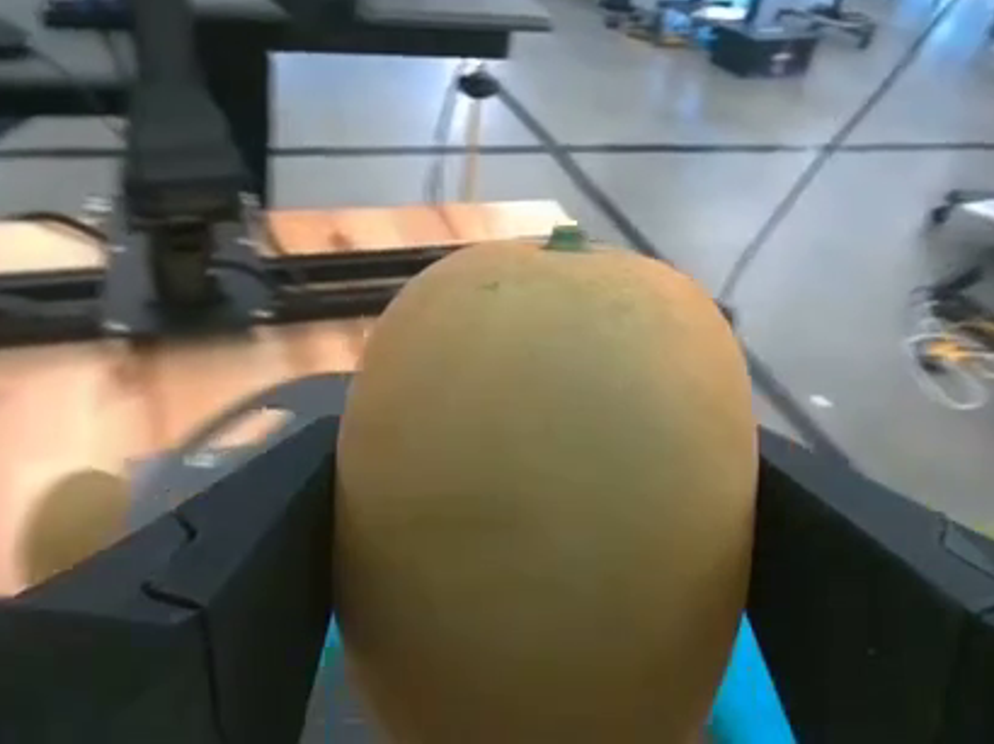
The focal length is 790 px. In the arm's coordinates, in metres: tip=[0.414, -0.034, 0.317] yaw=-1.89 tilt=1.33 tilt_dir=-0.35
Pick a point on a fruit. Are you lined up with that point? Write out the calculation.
Fruit: at (546, 466)
Where the gripper would land if lowered vertically: (549, 444)
Gap right in the picture ≈ -0.006 m
Gap up in the picture ≈ -0.024 m
Picture right, in the arm's axes = (cos(yaw), sin(yaw)) = (cos(-1.89), sin(-1.89)) = (-0.314, -0.949)
Picture up, in the arm's axes = (-sin(yaw), cos(yaw)) = (0.949, -0.314)
Move = gap right × picture right + gap up × picture up = -0.006 × (-0.314, -0.949) + (-0.024) × (0.949, -0.314) = (-0.021, 0.013) m
New position = tip + move = (0.414, -0.034) + (-0.021, 0.013) = (0.393, -0.021) m
Length of the move = √((-0.021)² + 0.013²) = 0.025 m
Lined up (within 0.02 m)? 0.025 ≥ 0.02, so no
